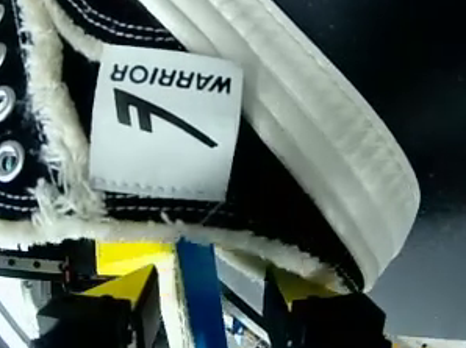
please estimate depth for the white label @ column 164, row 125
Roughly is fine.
about 7 cm

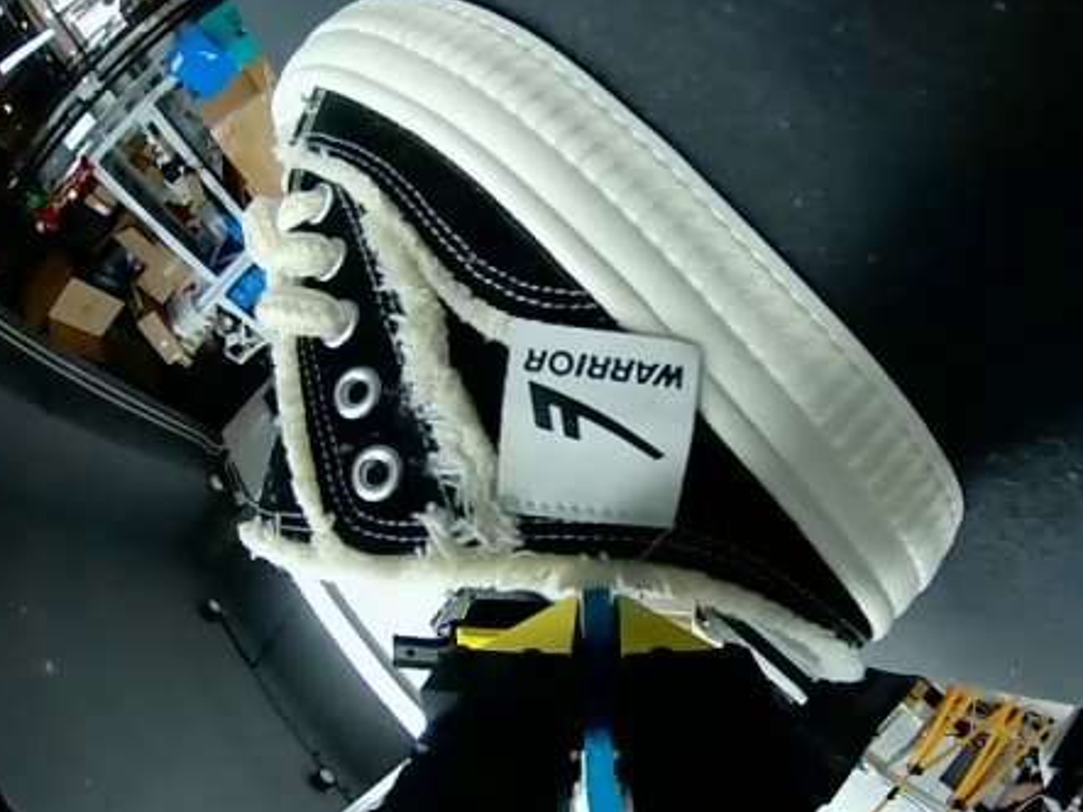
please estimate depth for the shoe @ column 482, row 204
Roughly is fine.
about 10 cm

